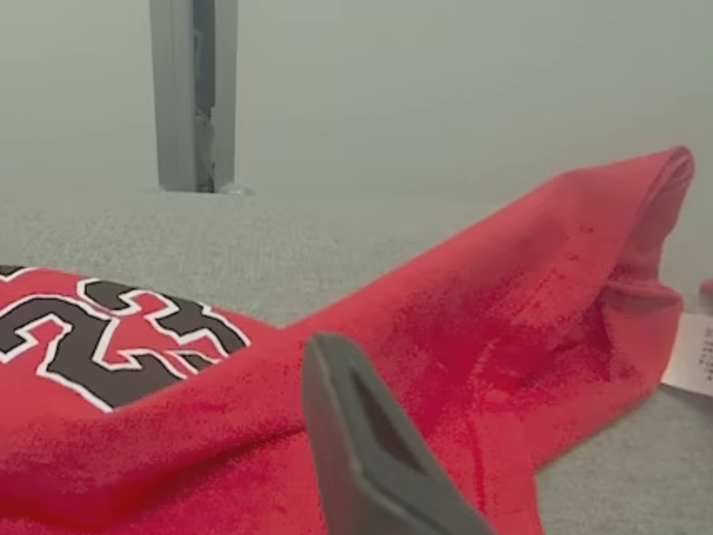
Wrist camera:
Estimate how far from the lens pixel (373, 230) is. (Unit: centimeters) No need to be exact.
Somewhere near 41 cm.
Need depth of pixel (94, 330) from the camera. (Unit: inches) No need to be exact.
I'd say 9 in.
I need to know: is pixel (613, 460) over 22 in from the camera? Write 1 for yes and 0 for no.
0
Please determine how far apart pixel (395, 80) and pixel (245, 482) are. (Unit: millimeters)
Looks like 561 mm.
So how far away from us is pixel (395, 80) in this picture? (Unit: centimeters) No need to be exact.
That's 71 cm.
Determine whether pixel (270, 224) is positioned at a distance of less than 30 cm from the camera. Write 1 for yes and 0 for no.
0
